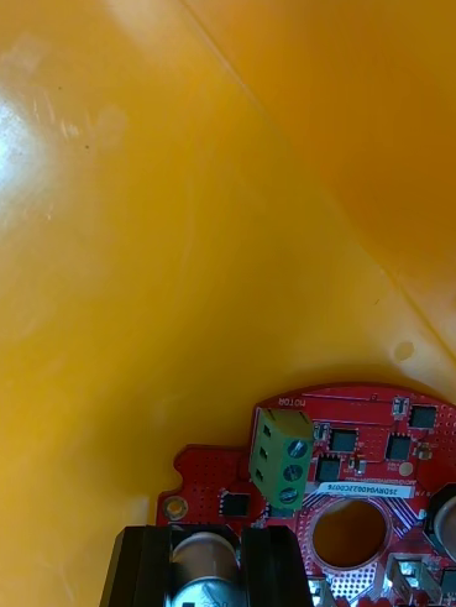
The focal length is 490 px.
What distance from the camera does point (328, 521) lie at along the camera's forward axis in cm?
11.7

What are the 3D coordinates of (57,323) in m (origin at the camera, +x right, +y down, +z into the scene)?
(-0.034, 0.004, 0.096)

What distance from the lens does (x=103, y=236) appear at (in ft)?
0.30

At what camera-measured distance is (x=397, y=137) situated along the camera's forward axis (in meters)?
0.10

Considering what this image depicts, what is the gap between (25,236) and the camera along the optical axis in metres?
0.09

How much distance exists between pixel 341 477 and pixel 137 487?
1.84 inches

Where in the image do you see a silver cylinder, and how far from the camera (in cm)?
(205,602), 9.0 cm

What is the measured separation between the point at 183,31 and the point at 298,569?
0.323 ft

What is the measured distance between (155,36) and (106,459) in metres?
0.09

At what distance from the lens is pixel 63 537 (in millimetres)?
111

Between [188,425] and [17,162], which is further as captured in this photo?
[188,425]

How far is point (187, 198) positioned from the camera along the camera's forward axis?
0.09 meters

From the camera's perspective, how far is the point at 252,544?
9.4cm

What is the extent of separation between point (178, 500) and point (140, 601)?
0.03m

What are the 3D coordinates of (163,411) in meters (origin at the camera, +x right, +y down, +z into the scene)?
(-0.014, 0.024, 0.106)

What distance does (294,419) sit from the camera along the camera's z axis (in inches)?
3.99
